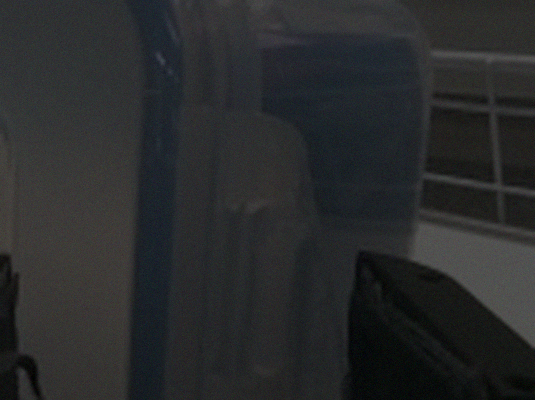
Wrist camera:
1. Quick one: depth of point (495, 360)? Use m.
0.081
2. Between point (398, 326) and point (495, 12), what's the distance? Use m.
1.698
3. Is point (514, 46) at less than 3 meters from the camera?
yes
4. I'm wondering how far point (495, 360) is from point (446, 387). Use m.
0.005
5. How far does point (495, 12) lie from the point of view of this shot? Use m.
1.702
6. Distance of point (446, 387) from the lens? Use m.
0.083
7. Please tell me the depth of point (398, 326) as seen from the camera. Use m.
0.095
